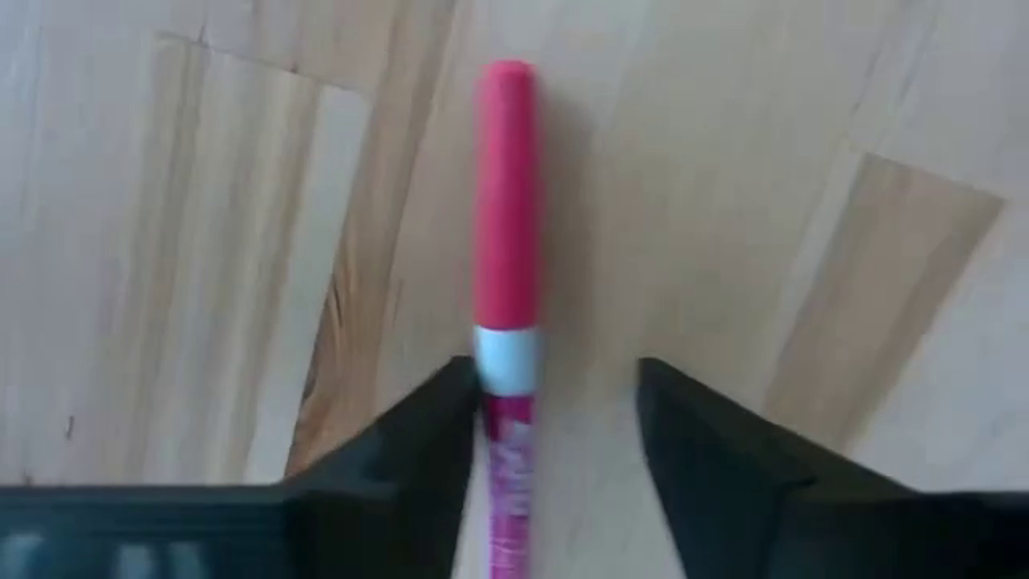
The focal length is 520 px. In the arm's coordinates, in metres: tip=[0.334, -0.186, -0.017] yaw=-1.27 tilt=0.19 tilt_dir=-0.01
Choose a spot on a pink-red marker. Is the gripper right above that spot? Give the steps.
Pink-red marker: pixel (507, 242)
Spot straight below the gripper: (566, 385)
Error right in the picture ≈ -0.013 m
Error up in the picture ≈ 0.032 m
Picture right, in the arm's axes = (cos(yaw), sin(yaw)) = (cos(-1.27), sin(-1.27)) = (0.296, -0.955)
Picture up, in the arm's axes = (-sin(yaw), cos(yaw)) = (0.955, 0.296)
Move = error right × picture right + error up × picture up = -0.013 × (0.296, -0.955) + 0.032 × (0.955, 0.296) = (0.027, 0.022) m
Target = tip + move = (0.334, -0.186) + (0.027, 0.022) = (0.361, -0.164) m
Distance to move = √(0.027² + 0.022²) = 0.035 m
Lined up (within 0.02 m)? 0.035 ≥ 0.02, so no
